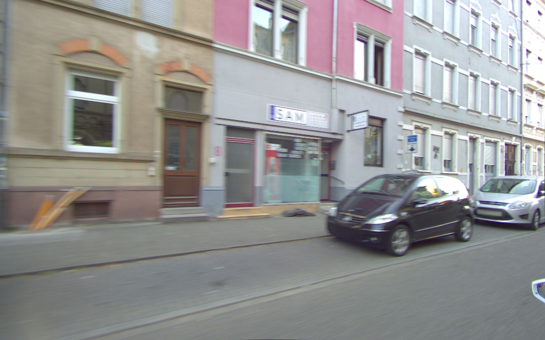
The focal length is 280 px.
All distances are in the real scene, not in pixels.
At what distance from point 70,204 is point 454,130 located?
17.6m

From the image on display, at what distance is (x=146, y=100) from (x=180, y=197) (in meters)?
2.72

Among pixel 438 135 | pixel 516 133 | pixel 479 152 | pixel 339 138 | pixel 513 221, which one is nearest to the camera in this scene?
pixel 513 221

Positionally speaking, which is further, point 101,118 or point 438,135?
point 438,135

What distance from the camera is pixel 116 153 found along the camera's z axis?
7.03m

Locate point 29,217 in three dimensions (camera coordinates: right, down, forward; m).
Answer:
(-5.41, 0.96, 6.16)

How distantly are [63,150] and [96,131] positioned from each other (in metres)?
5.18

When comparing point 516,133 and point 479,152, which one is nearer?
point 479,152

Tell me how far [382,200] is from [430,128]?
35.4 ft

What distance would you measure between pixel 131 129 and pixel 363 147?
9471 mm

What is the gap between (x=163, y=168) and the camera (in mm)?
7841

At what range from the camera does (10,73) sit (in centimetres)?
607

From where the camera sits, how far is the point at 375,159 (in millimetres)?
12551

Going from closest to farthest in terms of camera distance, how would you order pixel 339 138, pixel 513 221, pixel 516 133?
pixel 513 221 < pixel 339 138 < pixel 516 133

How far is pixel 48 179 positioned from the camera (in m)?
6.36

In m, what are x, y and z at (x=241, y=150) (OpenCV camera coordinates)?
(-1.10, -0.69, 9.19)

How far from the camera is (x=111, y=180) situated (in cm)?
700

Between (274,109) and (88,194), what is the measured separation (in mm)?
5838

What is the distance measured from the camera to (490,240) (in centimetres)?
665

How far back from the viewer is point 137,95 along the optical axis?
7322 millimetres

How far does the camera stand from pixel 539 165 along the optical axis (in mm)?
22385

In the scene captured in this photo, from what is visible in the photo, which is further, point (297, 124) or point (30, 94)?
point (297, 124)

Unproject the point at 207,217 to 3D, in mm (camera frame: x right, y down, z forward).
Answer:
(-1950, 1267, 8058)
